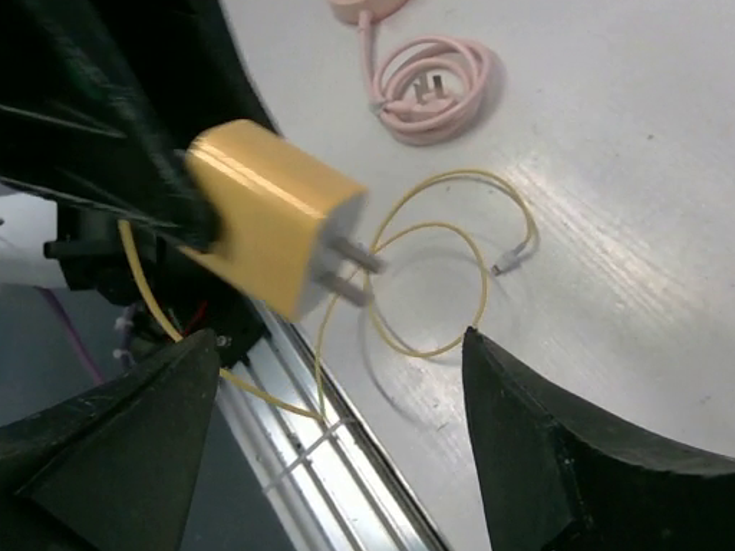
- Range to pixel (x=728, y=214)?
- Around 34.3 cm
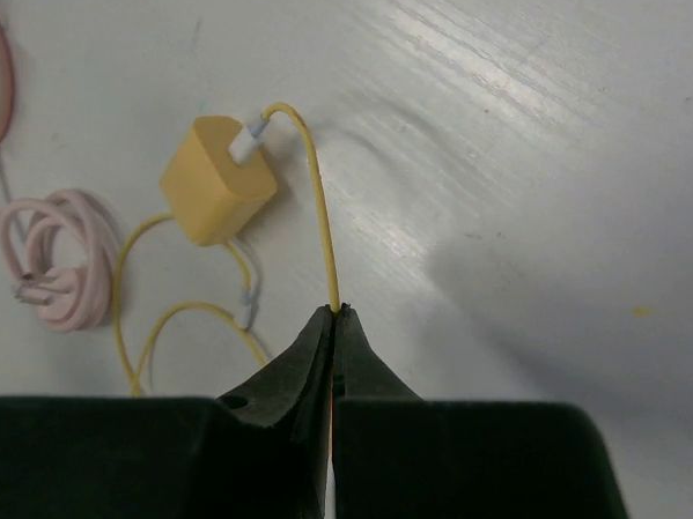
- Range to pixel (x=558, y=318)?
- Around 16.2 cm
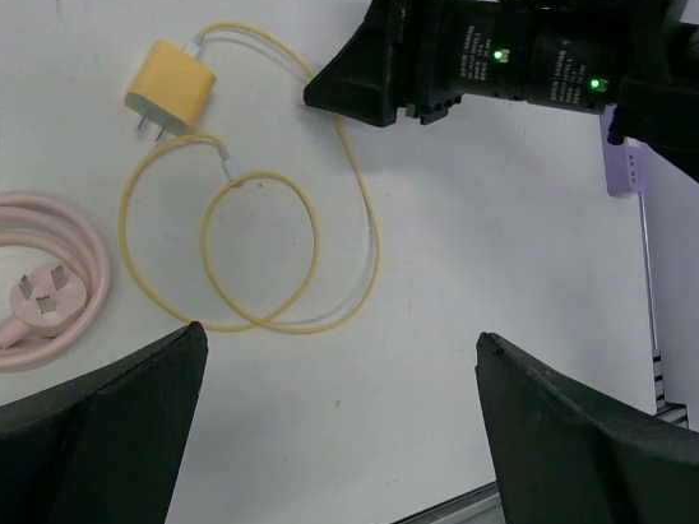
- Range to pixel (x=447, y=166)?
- Around 49.2 cm
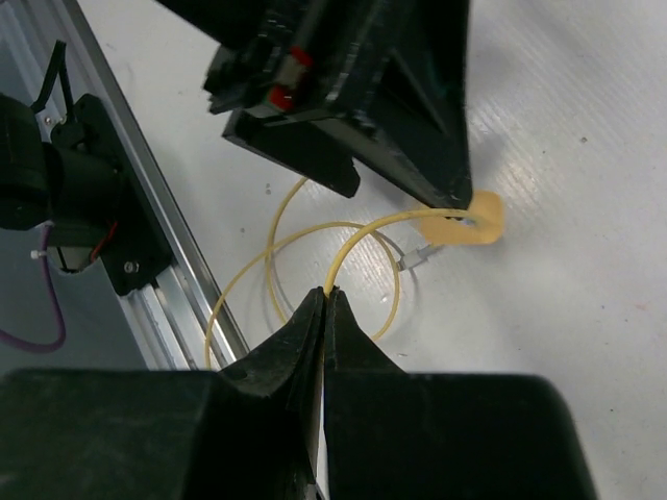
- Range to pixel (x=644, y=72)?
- Around 23.7 cm
